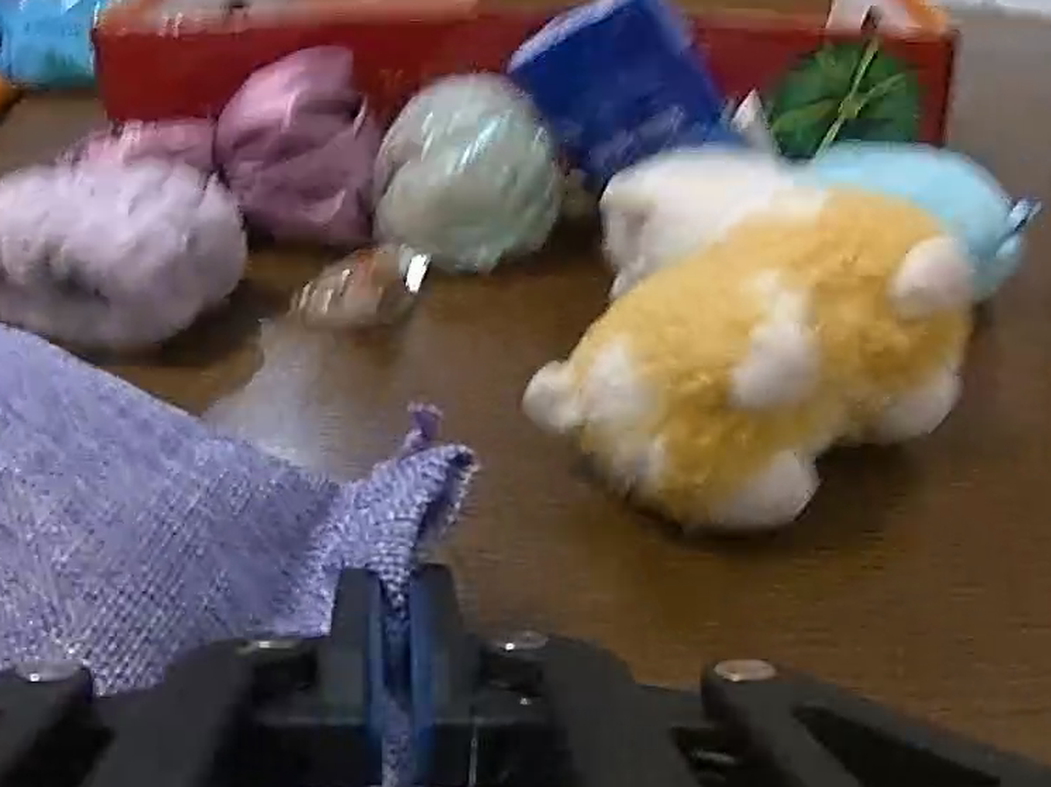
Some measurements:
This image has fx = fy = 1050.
Input: If someone behind the camera can't find the light blue plush located at x=954, y=190, should I say check to the right or left of the blue tissue pack located at x=617, y=82?
a: left b: right
Output: b: right
Input: Which vertical edge of the picture, right or left, is furthest from the light blue plush located at x=954, y=190?
a: right b: left
Output: b: left
